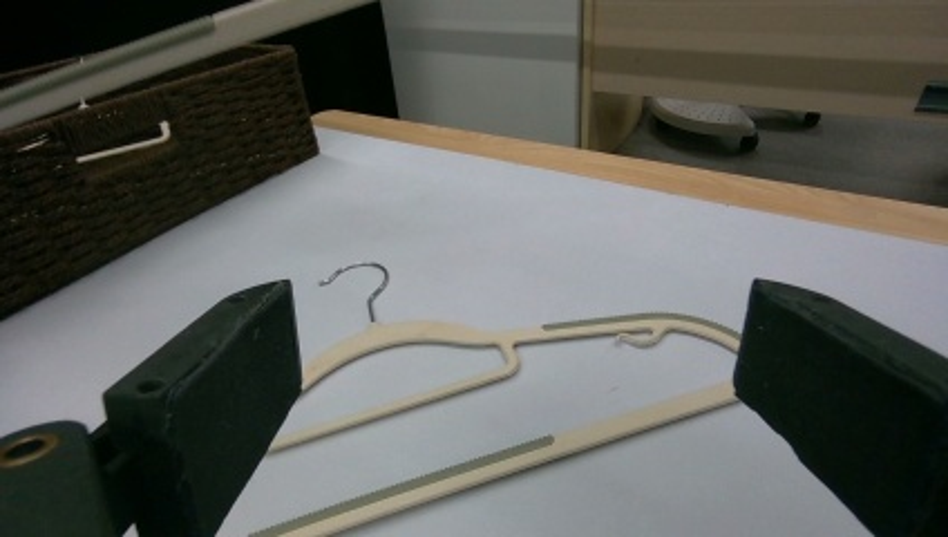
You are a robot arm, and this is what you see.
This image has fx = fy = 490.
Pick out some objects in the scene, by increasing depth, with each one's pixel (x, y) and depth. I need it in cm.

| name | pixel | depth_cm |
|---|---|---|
| beige clothes hanger | [647, 330] | 29.4 |
| beige clothes hanger | [642, 330] | 29.5 |
| brown wicker basket | [238, 119] | 47.4 |
| white office chair base | [718, 119] | 170.7 |

